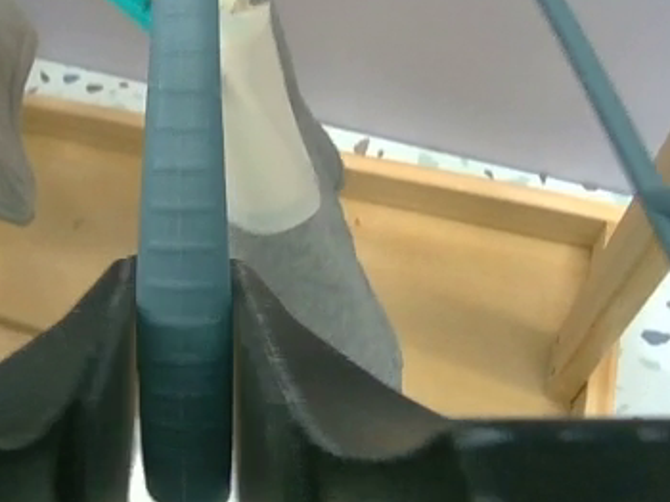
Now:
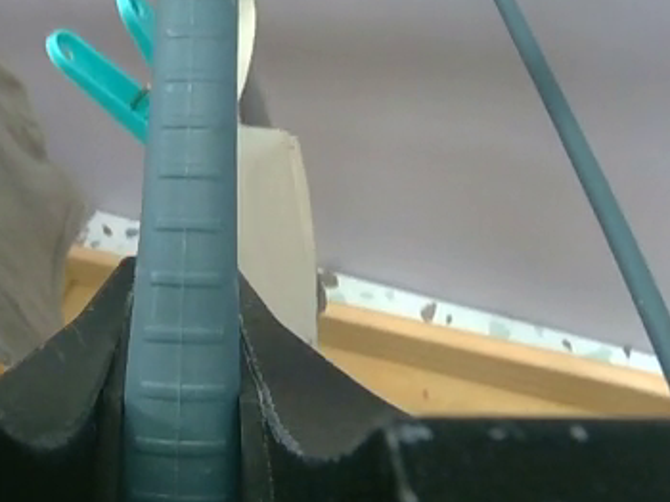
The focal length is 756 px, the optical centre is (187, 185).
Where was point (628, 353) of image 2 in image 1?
[544, 179]
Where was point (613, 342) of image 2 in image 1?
[531, 170]
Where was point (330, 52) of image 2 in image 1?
out of view
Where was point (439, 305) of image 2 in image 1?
[372, 140]
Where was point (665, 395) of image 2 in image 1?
[579, 213]
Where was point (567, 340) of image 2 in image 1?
[489, 169]
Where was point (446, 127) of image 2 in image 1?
out of view
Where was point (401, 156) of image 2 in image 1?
out of view
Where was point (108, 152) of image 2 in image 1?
out of view
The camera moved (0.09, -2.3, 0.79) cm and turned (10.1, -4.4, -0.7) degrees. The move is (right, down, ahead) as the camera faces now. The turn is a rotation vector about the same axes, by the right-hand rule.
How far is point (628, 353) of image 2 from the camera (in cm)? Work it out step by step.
Same point in image 1: (544, 179)
Lens distortion: small
Corrected for the turn = (544, 179) rotated by (-10.1, 4.4, 0.7) degrees = (623, 321)
Shift in y = 321 - 353 = -32 px
Pixels from centre = 321 - 185 = 136 px
Depth = (focal length * move down - pixels from centre * move ahead) / shift = (756 * (-2.3) - 136 * 0.79) / (-32) = (-1738.8 - 107.44) / (-32) = -1846.24 / (-32) = 57.7 cm
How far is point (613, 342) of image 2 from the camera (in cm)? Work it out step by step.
Same point in image 1: (531, 170)
Lens distortion: small
Corrected for the turn = (531, 170) rotated by (-10.1, 4.4, 0.7) degrees = (608, 311)
Shift in y = 311 - 342 = -31 px
Pixels from centre = 311 - 185 = 126 px
Depth = (focal length * move down - pixels from centre * move ahead) / shift = (756 * (-2.3) - 126 * 0.79) / (-31) = (-1738.8 - 99.54) / (-31) = -1838.34 / (-31) = 59.3 cm
